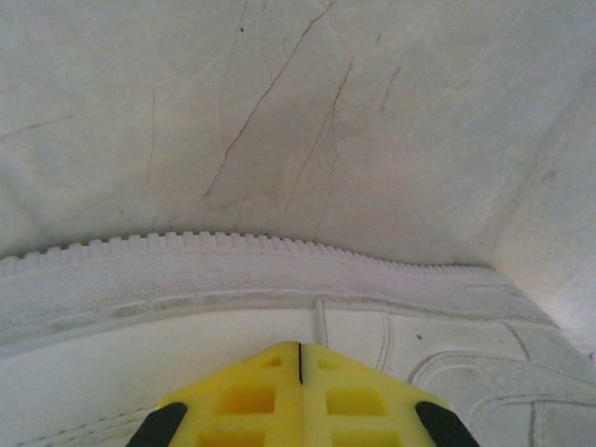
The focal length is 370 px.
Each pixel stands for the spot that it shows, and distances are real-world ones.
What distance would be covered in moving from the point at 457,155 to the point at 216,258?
0.097 metres

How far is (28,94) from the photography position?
75 millimetres

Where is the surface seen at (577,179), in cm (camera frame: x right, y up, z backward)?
(14.2, 2.3, -18.1)

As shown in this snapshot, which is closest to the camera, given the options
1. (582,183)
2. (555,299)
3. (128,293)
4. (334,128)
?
(128,293)

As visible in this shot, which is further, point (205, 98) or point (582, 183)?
point (582, 183)

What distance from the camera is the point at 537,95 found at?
135 mm

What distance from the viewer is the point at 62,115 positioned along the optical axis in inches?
3.13

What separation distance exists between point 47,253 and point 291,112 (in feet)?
0.241

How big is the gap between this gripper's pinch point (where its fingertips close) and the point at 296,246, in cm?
4.3

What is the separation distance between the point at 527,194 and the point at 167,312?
167 mm

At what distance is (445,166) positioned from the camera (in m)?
0.138

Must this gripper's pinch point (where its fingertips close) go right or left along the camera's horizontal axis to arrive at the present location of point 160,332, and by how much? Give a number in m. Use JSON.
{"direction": "left", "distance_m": 0.033}

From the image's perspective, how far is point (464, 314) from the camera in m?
0.144

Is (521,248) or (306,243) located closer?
(306,243)

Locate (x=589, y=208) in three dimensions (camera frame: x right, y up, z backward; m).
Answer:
(0.167, 0.009, -0.205)

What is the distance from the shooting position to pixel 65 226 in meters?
0.094

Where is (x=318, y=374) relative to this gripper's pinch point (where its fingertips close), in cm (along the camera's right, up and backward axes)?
(0.3, 0.5, 1.9)

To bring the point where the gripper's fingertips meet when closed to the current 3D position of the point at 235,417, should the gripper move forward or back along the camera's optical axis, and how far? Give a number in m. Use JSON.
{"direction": "back", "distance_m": 0.033}

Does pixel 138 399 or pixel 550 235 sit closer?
pixel 138 399

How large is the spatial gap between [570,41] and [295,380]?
0.476 feet

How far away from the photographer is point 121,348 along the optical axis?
80mm

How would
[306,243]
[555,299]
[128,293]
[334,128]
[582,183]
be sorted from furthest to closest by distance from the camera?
1. [555,299]
2. [582,183]
3. [306,243]
4. [334,128]
5. [128,293]

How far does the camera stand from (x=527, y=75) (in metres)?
0.127

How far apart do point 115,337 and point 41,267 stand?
1.07 inches

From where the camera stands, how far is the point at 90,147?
8.5 centimetres

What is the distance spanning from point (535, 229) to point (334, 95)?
0.154 meters

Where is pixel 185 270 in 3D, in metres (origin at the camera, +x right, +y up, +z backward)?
(-0.029, -0.012, -0.098)
